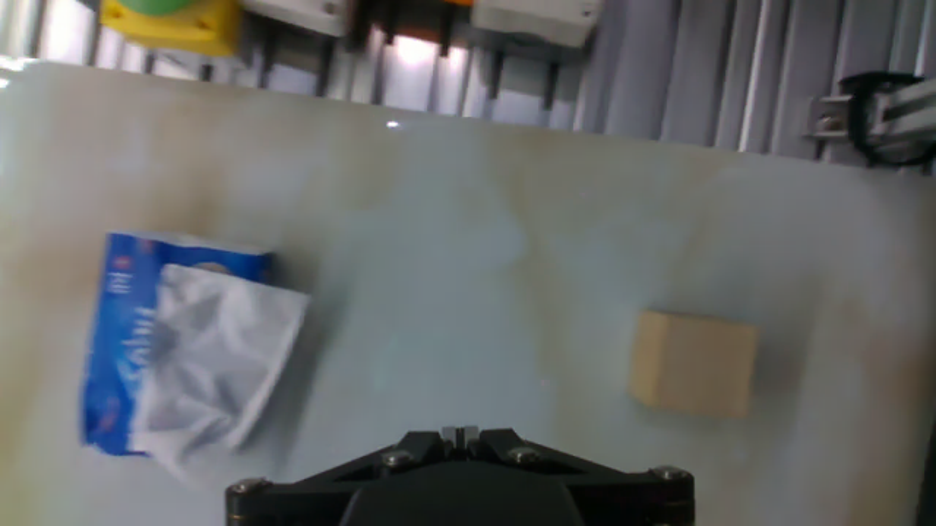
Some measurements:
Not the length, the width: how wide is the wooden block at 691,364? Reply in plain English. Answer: Side to side, the width of the wooden block at 691,364 is about 7.6 centimeters.
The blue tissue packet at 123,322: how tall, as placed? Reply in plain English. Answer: As it sits, the blue tissue packet at 123,322 is 5.3 centimeters tall.
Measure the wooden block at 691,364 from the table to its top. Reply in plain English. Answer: As it sits, the wooden block at 691,364 is 6.1 centimeters tall.
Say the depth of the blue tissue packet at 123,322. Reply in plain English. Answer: The estimated depth of the blue tissue packet at 123,322 from the camera is 40.7 centimeters.
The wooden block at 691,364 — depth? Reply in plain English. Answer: The distance between the camera and the wooden block at 691,364 comes out to 41.2 centimeters.
